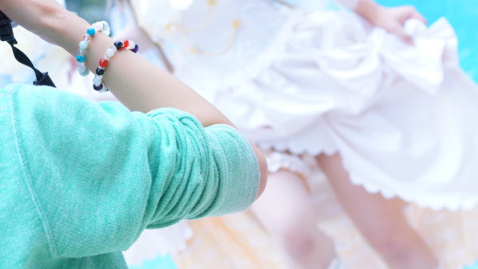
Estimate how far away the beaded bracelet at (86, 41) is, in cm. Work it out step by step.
Edge pixels: (106, 21), (78, 72)
Real size ~ 6.0 cm
Size in the image = sqrt((106 - 78)**2 + (72 - 21)**2) = 58 px
Focal length ~ 1190 px
Depth = focal length * real size / size in the image = 1190 * 6.0 / 58 = 123.1 cm
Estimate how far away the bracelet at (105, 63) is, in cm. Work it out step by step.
Edge pixels: (131, 40), (92, 88)
Real size ~ 6.2 cm
Size in the image = sqrt((131 - 92)**2 + (88 - 40)**2) = 62 px
Depth = focal length * real size / size in the image = 1190 * 6.2 / 62 = 119.0 cm
